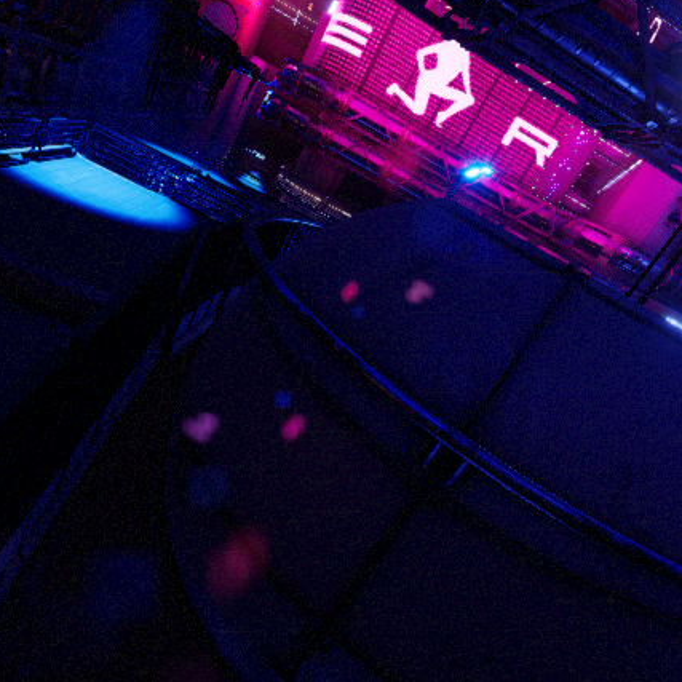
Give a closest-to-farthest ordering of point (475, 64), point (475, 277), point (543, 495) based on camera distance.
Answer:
point (543, 495) < point (475, 277) < point (475, 64)

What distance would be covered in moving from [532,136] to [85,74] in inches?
1248

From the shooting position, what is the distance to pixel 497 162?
4035 cm

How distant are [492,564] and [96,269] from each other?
9782 millimetres

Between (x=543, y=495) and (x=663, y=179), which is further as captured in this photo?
(x=663, y=179)

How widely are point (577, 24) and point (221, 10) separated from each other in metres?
41.5

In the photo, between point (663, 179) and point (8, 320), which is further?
point (663, 179)

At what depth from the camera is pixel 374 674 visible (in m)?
4.14

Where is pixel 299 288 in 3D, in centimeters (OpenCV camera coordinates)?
(-44, -55, 539)

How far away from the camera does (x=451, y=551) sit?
3.94 metres

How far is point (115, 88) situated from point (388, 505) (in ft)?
86.7

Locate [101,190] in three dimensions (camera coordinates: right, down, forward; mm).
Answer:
(-7265, -4517, 15332)

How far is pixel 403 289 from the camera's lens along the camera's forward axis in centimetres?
480

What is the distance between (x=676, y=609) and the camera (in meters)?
4.08

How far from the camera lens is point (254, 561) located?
178 inches

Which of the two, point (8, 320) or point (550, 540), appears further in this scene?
point (8, 320)

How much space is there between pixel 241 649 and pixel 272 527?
1488 mm

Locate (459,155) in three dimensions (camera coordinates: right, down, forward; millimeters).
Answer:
(8753, -13739, 38649)

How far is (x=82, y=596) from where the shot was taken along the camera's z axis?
5190 millimetres

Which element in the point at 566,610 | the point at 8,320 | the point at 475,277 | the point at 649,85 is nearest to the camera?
the point at 566,610

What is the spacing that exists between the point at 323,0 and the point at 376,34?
31938mm

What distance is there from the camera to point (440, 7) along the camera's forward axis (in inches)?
1459

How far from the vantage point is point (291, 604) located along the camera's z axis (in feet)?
14.3
